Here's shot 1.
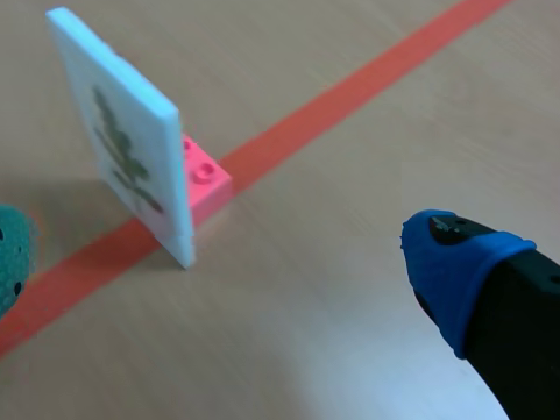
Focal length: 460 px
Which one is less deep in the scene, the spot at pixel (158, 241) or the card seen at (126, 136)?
the card seen at (126, 136)
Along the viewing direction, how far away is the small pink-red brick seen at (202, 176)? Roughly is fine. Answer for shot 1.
about 197 millimetres
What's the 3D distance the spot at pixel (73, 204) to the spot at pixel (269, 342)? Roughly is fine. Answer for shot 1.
about 108 millimetres
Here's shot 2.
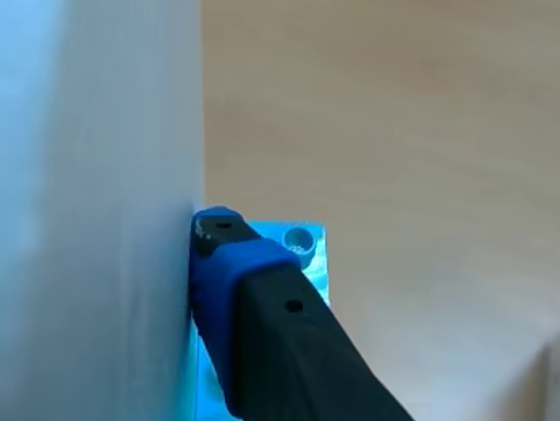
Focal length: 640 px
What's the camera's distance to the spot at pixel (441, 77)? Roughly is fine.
about 433 millimetres
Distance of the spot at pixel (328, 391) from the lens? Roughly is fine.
about 73 millimetres
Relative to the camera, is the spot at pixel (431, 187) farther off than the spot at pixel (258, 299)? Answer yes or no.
yes
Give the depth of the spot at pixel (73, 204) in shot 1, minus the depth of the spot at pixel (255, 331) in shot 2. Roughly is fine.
111 millimetres
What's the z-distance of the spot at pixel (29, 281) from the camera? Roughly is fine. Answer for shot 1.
about 185 millimetres
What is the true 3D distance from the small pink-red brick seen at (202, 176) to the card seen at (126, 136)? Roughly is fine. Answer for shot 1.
about 55 millimetres
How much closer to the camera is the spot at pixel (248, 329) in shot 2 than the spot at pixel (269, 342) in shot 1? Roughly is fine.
88 millimetres
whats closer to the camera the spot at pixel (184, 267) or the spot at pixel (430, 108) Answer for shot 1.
the spot at pixel (184, 267)
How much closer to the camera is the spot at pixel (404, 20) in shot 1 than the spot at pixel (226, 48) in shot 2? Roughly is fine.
141 millimetres
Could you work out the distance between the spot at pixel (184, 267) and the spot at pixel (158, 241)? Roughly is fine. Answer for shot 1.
about 17 millimetres
